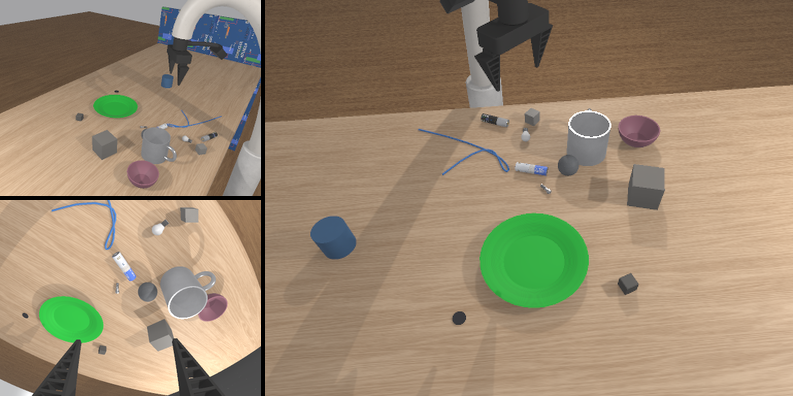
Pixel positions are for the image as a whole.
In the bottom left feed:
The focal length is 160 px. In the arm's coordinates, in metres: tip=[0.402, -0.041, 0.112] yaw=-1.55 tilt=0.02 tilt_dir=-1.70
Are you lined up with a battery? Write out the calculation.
Battery: at (124, 266)
Where the gripper would land: (123, 253)
Gap right in the image ≈ 0.002 m
Gap up in the image ≈ -0.019 m
Image right, in the arm's axes = (cos(yaw), sin(yaw)) = (cos(-1.55), sin(-1.55)) = (0.021, -1.000)
Image up, in the arm's axes = (-sin(yaw), cos(yaw)) = (1.000, 0.021)
Move = gap right * image right + gap up * image up = 0.002 * (0.021, -1.000) + (-0.019) * (1.000, 0.021) = (-0.019, -0.002) m
New position = tip + move = (0.402, -0.041) + (-0.019, -0.002) = (0.383, -0.043) m
Length of the move = sqrt((-0.019)^2 + (-0.002)^2) = 0.019 m
Lined up (within 0.02 m)? 0.019 < 0.02, so yes
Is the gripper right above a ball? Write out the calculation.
Ball: at (147, 291)
Where the gripper would land: (123, 253)
Gap right in the image ≈ 0.048 m
Gap up in the image ≈ -0.068 m
Image right, in the arm's axes = (cos(yaw), sin(yaw)) = (cos(-1.55), sin(-1.55)) = (0.021, -1.000)
Image up, in the arm's axes = (-sin(yaw), cos(yaw)) = (1.000, 0.021)
Move = gap right * image right + gap up * image up = 0.048 * (0.021, -1.000) + (-0.068) * (1.000, 0.021) = (-0.067, -0.049) m
New position = tip + move = (0.402, -0.041) + (-0.067, -0.049) = (0.335, -0.090) m
Length of the move = sqrt((-0.067)^2 + (-0.049)^2) = 0.083 m
Lined up (within 0.02 m)? 0.083 >= 0.02, so no
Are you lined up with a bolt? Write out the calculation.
Bolt: at (117, 290)
Where the gripper would land: (123, 253)
Gap right in the image ≈ -0.015 m
Gap up in the image ≈ -0.085 m
Image right, in the arm's axes = (cos(yaw), sin(yaw)) = (cos(-1.55), sin(-1.55)) = (0.021, -1.000)
Image up, in the arm's axes = (-sin(yaw), cos(yaw)) = (1.000, 0.021)
Move = gap right * image right + gap up * image up = -0.015 * (0.021, -1.000) + (-0.085) * (1.000, 0.021) = (-0.085, 0.013) m
New position = tip + move = (0.402, -0.041) + (-0.085, 0.013) = (0.317, -0.028) m
Length of the move = sqrt((-0.085)^2 + 0.013^2) = 0.086 m
Lined up (within 0.02 m)? 0.086 >= 0.02, so no
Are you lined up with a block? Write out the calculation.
Block: at (189, 214)
Where the gripper would land: (123, 253)
Gap right in the image ≈ 0.116 m
Gap up in the image ≈ 0.091 m
Image right, in the arm's axes = (cos(yaw), sin(yaw)) = (cos(-1.55), sin(-1.55)) = (0.021, -1.000)
Image up, in the arm's axes = (-sin(yaw), cos(yaw)) = (1.000, 0.021)
Move = gap right * image right + gap up * image up = 0.116 * (0.021, -1.000) + 0.091 * (1.000, 0.021) = (0.093, -0.114) m
New position = tip + move = (0.402, -0.041) + (0.093, -0.114) = (0.495, -0.155) m
Length of the move = sqrt(0.093^2 + (-0.114)^2) = 0.147 m
Lined up (within 0.02 m)? 0.147 >= 0.02, so no
